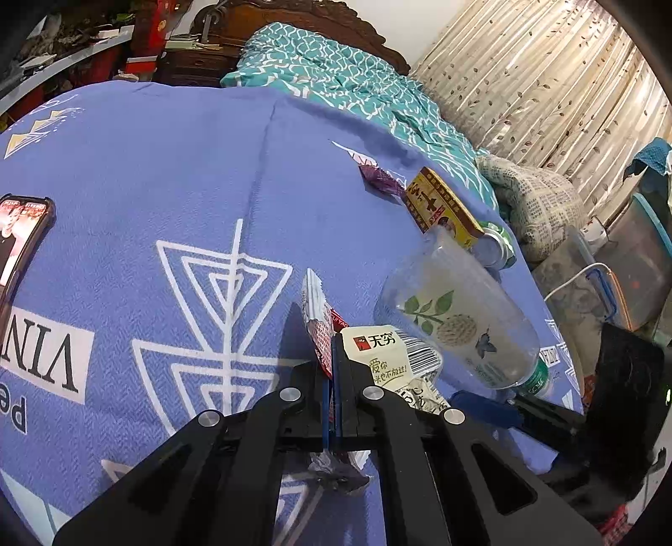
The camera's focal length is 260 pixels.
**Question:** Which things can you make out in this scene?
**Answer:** I can see a phone, some wrappers, a clear plastic container, a can, a yellow box, a blue cloth, a bed, curtains and a black gripper.

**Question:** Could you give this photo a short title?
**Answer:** Robot gripper over a cluttered table

**Question:** How far would I have to move to get from the point at (x=316, y=321) to the spot at pixel (x=479, y=91) in a straight line? Use a full sentence.
**Answer:** A straight line from the point at (x=316, y=321) to the spot at pixel (x=479, y=91) would be 205.9 centimeters long.

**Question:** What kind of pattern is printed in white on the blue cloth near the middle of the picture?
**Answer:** It has nested triangles stacked along a central line.

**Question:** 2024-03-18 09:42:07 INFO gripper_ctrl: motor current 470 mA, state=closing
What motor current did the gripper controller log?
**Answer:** The log gives a motor current of 470 mA.

